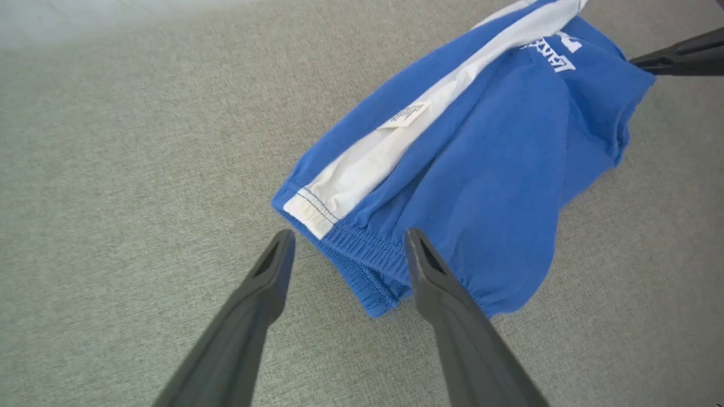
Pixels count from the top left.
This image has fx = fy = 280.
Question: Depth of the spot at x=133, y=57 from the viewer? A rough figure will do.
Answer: 20 centimetres

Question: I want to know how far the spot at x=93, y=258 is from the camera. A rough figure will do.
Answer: 16 centimetres

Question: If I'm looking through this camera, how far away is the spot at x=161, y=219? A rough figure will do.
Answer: 17 centimetres

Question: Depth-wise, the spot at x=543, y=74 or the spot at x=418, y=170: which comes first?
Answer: the spot at x=418, y=170

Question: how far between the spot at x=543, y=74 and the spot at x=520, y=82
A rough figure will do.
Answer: 3 centimetres

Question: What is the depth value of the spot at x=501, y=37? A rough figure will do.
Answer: 22 centimetres

